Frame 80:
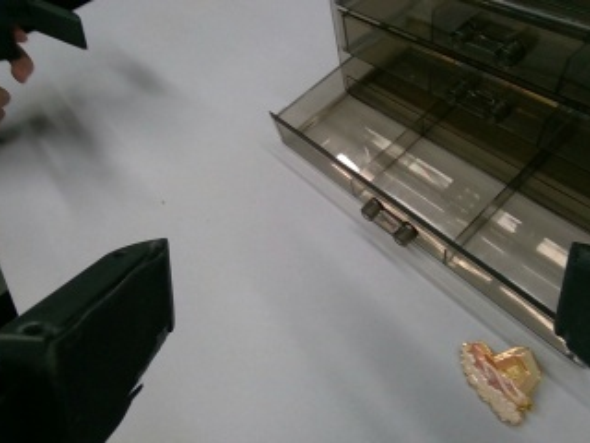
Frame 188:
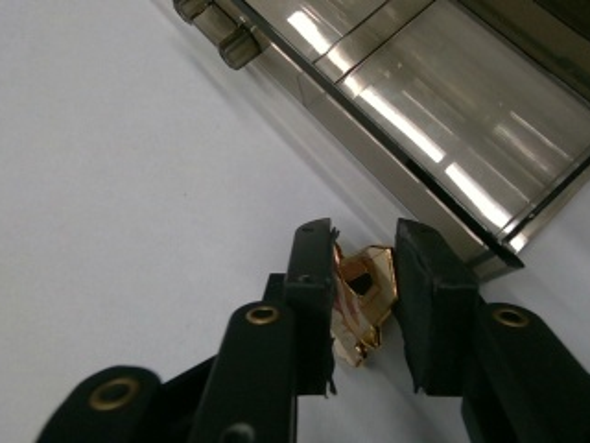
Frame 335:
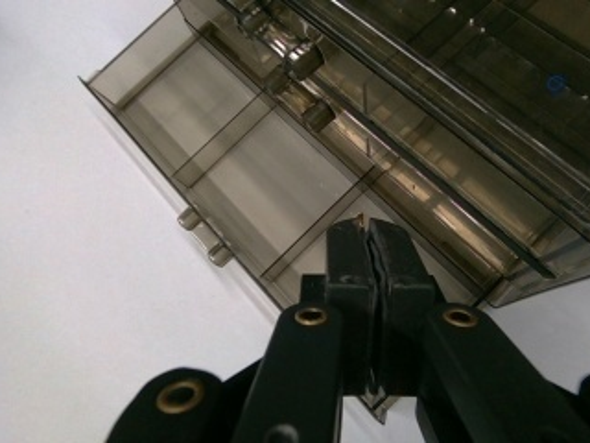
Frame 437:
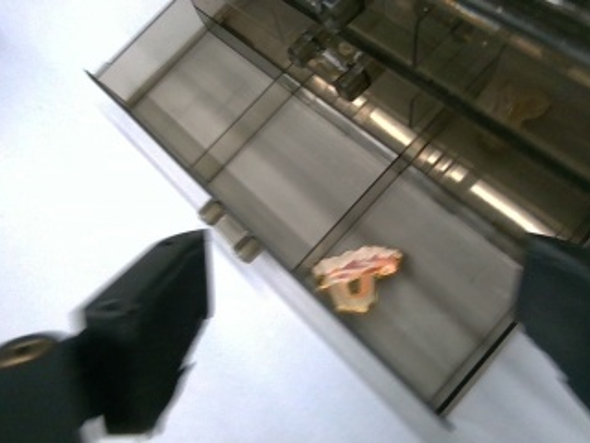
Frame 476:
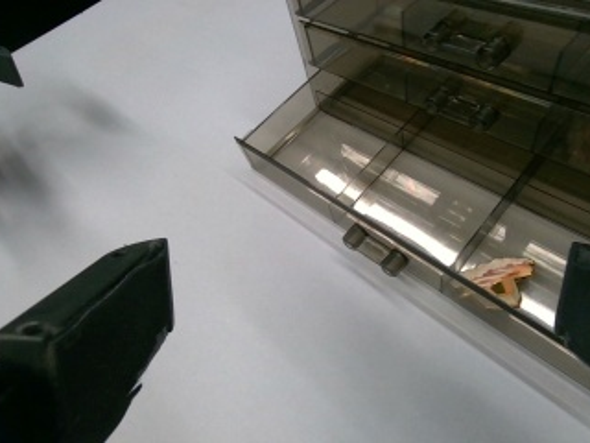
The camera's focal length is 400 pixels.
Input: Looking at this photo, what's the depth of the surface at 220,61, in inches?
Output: The surface at 220,61 sits 14.4 in from the camera.
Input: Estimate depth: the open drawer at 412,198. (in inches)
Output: The camera is separated from the open drawer at 412,198 by 8.9 in.
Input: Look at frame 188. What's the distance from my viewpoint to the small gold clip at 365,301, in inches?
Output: Judging by eye, the small gold clip at 365,301 is 3.6 in from the camera.
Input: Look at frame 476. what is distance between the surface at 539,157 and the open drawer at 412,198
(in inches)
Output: The real-world distance between the surface at 539,157 and the open drawer at 412,198 is approximately 2.7 in.
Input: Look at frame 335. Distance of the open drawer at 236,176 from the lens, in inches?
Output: The depth of the open drawer at 236,176 is 8.6 in.
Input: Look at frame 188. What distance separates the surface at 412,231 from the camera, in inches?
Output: Looking through the camera, the surface at 412,231 is about 3.5 in away.
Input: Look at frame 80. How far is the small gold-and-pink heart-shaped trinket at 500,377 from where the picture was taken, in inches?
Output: The small gold-and-pink heart-shaped trinket at 500,377 is at a depth of 6.8 in.
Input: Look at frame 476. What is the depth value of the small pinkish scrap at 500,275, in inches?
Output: The small pinkish scrap at 500,275 is at a depth of 7.1 in.
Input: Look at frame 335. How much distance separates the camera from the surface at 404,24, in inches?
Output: The camera sees the surface at 404,24 at a depth of 8.8 in.
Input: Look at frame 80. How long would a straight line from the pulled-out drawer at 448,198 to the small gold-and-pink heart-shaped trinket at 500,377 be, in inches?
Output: The vector from the pulled-out drawer at 448,198 to the small gold-and-pink heart-shaped trinket at 500,377 has a length of 4.2 in.
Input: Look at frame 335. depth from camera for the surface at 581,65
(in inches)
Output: The surface at 581,65 sits 7.7 in from the camera.
